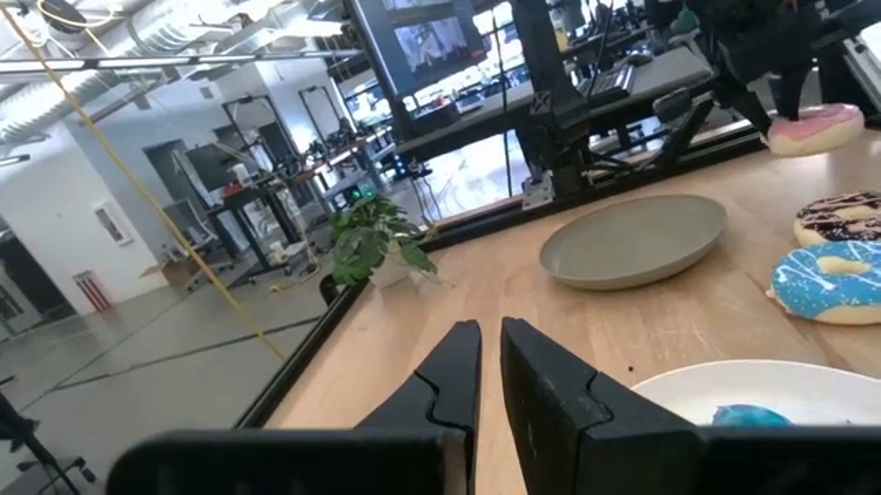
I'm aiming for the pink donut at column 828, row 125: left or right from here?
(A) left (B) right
(B) right
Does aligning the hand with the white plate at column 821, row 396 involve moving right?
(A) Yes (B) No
(A) Yes
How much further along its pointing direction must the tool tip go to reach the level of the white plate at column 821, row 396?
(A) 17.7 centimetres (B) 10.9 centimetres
(B) 10.9 centimetres
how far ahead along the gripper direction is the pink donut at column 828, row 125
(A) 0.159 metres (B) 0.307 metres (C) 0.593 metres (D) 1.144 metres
(B) 0.307 metres
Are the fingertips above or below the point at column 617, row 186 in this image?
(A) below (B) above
(A) below
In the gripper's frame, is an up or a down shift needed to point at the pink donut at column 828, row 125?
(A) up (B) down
(A) up
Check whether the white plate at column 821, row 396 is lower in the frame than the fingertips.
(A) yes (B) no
(A) yes
